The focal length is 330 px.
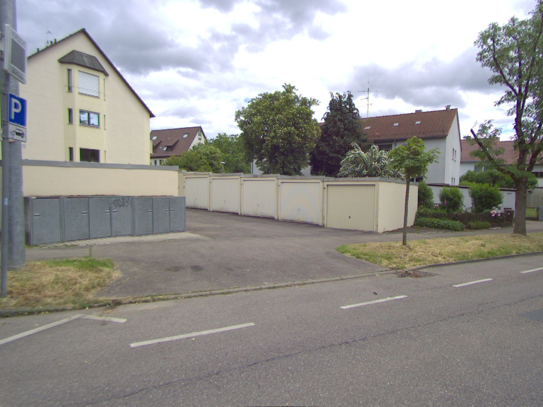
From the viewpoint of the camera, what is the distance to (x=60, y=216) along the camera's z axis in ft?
31.4

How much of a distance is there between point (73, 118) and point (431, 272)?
2610cm

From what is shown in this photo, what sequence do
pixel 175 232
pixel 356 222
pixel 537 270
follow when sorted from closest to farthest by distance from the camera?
1. pixel 537 270
2. pixel 175 232
3. pixel 356 222

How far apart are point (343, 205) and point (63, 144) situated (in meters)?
21.0

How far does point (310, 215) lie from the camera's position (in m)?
17.5

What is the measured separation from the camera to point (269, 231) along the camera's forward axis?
13400mm

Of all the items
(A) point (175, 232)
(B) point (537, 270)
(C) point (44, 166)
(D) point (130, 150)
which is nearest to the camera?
(B) point (537, 270)

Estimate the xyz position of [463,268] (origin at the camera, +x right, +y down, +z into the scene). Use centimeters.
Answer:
(496, 161, 843)

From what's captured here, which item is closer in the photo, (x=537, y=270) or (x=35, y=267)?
(x=35, y=267)

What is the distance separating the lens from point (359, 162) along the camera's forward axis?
2210cm

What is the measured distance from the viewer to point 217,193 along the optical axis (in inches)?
876

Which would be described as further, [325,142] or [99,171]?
[325,142]

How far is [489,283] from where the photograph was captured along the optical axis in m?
6.71

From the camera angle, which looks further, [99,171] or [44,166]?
[99,171]

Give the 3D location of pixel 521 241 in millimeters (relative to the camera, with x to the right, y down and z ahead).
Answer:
(9550, 1385, 12395)

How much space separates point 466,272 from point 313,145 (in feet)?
70.9

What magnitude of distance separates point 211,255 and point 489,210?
732 inches

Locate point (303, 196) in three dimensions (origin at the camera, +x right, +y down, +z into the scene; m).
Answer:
(1.71, -0.35, 17.77)

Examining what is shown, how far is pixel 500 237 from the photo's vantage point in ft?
42.6

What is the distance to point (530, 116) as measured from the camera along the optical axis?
13.0 meters

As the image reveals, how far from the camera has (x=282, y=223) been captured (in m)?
16.8

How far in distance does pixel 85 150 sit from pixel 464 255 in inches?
1123

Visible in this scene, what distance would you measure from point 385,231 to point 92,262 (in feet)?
38.8
